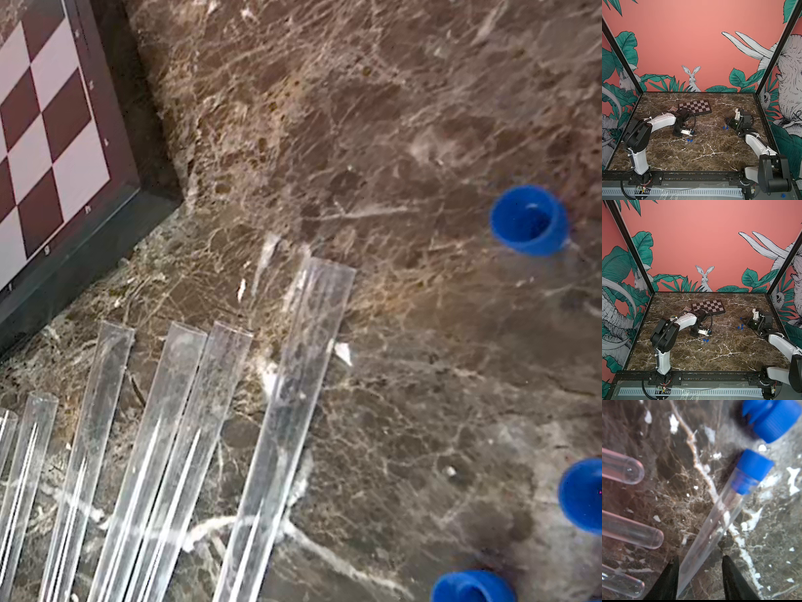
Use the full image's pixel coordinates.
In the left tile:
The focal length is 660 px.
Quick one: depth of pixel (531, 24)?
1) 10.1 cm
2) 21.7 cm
2) 21.7 cm
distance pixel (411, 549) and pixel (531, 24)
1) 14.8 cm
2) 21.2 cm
1) 14.8 cm
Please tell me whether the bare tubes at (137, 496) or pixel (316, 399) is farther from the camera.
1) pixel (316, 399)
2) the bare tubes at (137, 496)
2) the bare tubes at (137, 496)
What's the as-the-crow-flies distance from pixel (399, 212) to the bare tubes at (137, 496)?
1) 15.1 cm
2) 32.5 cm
1) 15.1 cm
